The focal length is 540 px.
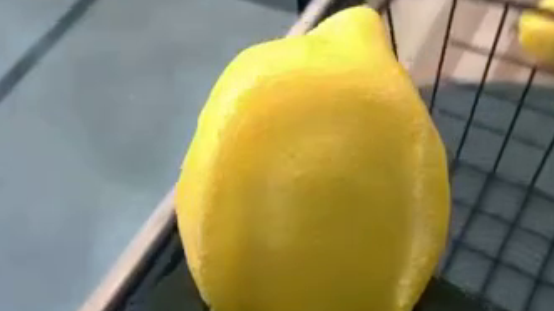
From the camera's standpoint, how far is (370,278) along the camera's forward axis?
0.08 meters

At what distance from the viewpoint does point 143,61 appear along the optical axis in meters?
1.69

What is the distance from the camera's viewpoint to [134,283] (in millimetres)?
356

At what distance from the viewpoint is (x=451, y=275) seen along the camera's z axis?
1.106ft

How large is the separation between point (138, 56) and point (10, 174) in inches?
20.63

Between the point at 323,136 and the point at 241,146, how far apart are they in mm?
12

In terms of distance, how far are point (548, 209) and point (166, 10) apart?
1.63 metres

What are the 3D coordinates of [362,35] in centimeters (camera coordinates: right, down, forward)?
(1.4, -1.9, 9.0)

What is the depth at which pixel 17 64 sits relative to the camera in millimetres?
1772

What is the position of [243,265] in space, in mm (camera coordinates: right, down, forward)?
(-5, 17, 81)

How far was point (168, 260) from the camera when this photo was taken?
1.184ft

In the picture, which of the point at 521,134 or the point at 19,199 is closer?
the point at 521,134

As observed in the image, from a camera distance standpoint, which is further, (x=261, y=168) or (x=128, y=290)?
(x=128, y=290)

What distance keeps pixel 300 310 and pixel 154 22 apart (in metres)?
1.80

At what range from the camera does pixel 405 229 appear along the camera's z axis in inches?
3.20

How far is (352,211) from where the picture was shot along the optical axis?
8.0cm

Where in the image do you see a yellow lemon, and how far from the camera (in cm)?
(313, 209), 8.0 cm
